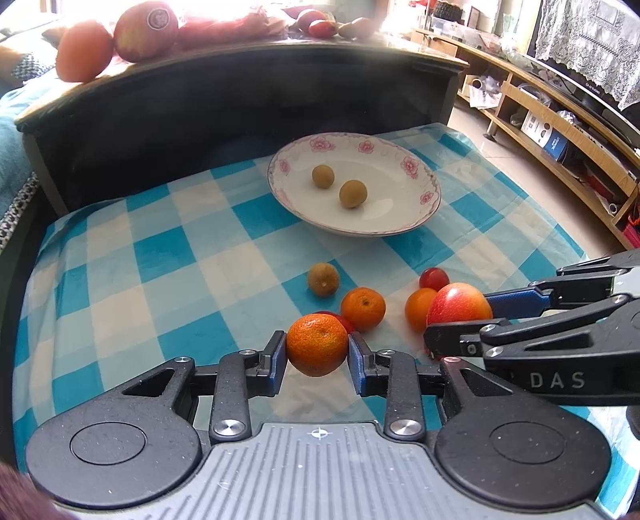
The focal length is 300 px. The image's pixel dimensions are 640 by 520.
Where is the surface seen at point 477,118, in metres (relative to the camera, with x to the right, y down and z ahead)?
(0.848, -0.817, 1.299)

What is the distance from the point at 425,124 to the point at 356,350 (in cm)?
45.8

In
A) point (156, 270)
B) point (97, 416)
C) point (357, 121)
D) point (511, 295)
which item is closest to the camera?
point (97, 416)

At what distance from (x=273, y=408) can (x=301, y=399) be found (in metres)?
0.020

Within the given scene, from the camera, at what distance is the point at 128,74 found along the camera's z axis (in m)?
0.220

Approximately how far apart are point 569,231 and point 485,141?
1.885ft

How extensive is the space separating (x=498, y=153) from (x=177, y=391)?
1.392 m

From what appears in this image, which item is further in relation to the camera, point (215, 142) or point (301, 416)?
point (215, 142)

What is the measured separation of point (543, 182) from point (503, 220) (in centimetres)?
102.5

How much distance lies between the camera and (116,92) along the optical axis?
0.230 metres

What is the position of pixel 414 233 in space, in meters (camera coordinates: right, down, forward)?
(0.098, -0.038, 0.299)

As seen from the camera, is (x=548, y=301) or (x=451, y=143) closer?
(x=548, y=301)

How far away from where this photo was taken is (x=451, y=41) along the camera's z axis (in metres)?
1.122

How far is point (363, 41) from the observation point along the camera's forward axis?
13.17 inches

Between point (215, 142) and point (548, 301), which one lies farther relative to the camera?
point (215, 142)

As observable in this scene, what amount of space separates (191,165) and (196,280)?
0.576 feet

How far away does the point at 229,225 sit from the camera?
0.946 ft

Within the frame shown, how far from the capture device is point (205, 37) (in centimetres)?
26.4

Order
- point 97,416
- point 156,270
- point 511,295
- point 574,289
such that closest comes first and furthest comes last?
point 97,416, point 574,289, point 511,295, point 156,270

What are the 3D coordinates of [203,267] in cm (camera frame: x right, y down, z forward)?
(-10.3, -0.2, 25.2)

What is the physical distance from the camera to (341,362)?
14.2 cm

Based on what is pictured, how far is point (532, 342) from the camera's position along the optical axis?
0.084 m

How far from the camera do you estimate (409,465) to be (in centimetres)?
4.9
